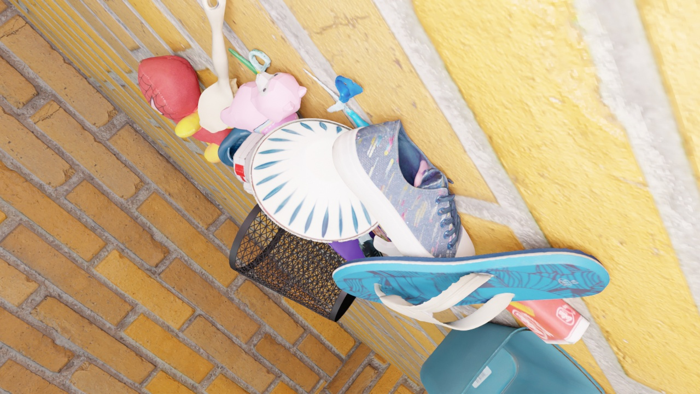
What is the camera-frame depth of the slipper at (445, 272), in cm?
52.6
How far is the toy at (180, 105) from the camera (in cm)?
91.6
